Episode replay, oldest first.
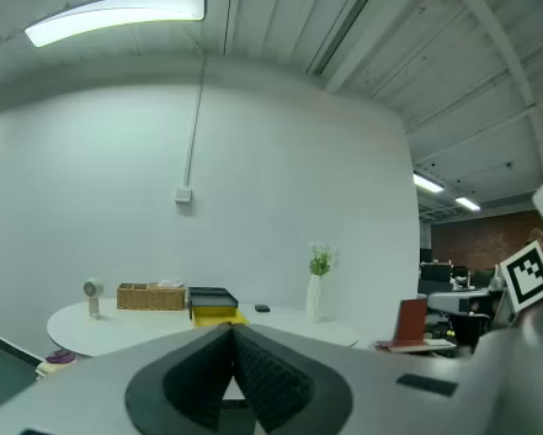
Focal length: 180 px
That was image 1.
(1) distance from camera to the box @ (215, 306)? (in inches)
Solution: 27.8
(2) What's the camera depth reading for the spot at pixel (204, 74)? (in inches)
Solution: 49.0
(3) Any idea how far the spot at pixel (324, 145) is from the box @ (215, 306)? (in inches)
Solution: 51.3
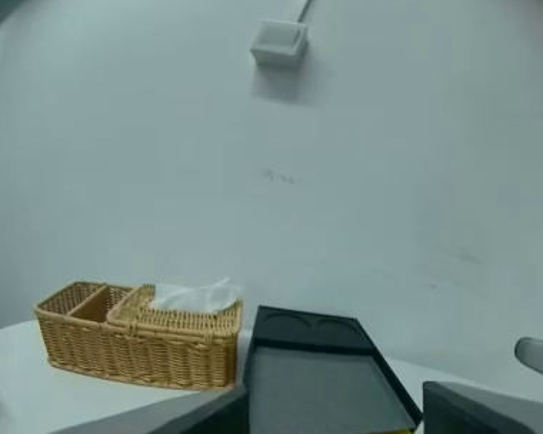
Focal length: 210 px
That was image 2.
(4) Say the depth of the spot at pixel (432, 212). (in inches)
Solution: 14.7
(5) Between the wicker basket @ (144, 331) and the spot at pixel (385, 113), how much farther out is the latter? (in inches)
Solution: 6.1
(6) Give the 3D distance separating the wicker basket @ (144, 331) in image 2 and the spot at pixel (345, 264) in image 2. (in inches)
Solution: 14.0
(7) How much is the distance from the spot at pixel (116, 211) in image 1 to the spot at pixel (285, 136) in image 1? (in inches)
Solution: 48.6
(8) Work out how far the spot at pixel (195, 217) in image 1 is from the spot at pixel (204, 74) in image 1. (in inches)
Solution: 47.1
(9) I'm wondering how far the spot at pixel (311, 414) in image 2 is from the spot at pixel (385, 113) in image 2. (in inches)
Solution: 20.8
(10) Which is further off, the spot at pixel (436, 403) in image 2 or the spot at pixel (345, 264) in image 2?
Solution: spot at pixel (345, 264) in image 2
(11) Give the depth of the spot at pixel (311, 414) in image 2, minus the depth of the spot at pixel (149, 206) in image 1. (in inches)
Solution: -30.6
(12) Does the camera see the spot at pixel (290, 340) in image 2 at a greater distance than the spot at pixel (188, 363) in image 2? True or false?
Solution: True
